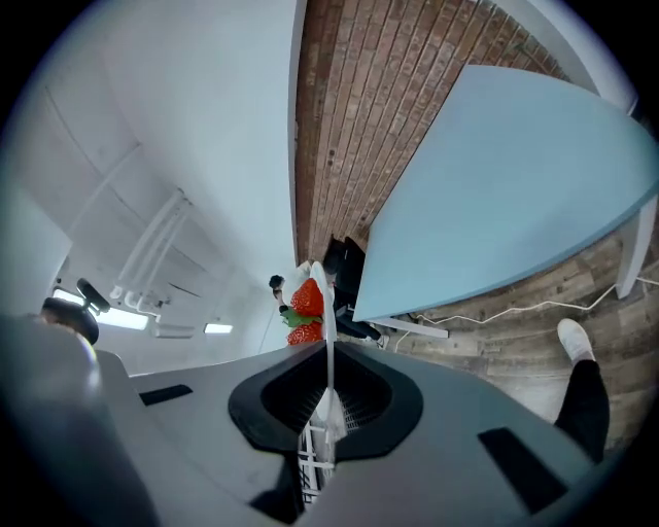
1. depth of the surface at (220, 227)
About 6.0 ft.
2. depth of the surface at (310, 148)
About 2.7 ft.
3. depth of the surface at (423, 155)
About 1.9 ft.
4. depth of the surface at (246, 271)
About 11.6 ft.
5. depth of the surface at (261, 220)
About 4.8 ft.
6. depth of the surface at (261, 186)
About 3.4 ft.
7. What's the camera depth reading for the surface at (248, 286)?
About 13.1 ft.
